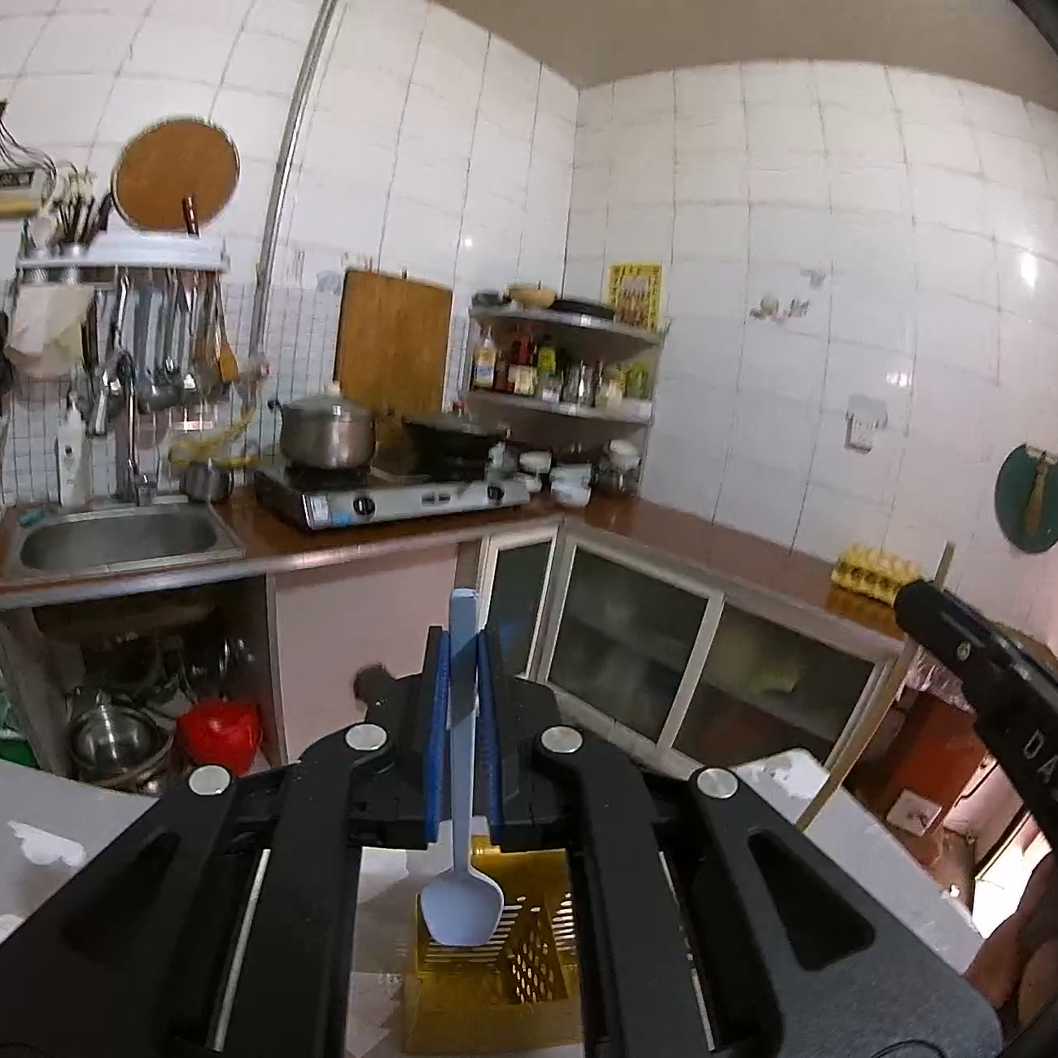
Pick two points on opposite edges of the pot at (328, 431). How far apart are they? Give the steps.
Actual span ≈ 18.4 cm
Edge pixels: (319, 394), (331, 470)
Span in the image = √((331 − 319)² + (470 − 394)²) = 77 px
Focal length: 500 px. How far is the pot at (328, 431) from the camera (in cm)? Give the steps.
Depth = focal length × actual span / span in the image = 500 × 18.4 / 77 = 119.5 cm
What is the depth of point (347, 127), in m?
1.23
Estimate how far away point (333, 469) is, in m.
1.23
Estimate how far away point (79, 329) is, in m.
0.86
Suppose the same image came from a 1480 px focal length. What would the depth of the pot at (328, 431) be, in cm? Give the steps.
Depth = focal length × actual span / span in the image = 1480 × 18.4 / 77 = 353.7 cm
